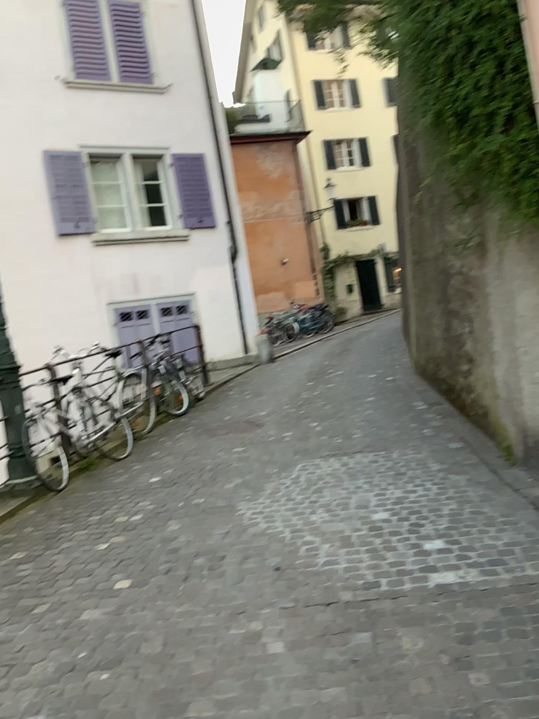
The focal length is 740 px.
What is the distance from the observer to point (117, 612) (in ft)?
11.7

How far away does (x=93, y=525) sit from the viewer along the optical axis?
4951mm

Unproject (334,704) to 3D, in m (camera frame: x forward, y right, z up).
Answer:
(2.60, 0.22, -1.20)

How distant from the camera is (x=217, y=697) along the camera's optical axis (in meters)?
2.74

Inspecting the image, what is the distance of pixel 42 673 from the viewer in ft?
10.1

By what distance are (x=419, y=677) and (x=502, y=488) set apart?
2.09 meters

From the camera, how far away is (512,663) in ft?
8.86

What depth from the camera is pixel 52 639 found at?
3.37m

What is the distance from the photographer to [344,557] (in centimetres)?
386

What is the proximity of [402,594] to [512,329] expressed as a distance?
2.11 meters

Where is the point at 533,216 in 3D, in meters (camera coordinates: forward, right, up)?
(4.18, 1.51, 0.82)

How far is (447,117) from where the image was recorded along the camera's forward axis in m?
4.49

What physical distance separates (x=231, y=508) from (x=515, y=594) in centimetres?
214

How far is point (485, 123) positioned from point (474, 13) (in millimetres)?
616

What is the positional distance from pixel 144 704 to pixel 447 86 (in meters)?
3.66

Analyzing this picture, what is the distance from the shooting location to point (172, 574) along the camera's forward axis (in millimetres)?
3941

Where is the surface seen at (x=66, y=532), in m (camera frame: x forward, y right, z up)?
(4.89, -1.33, -1.14)
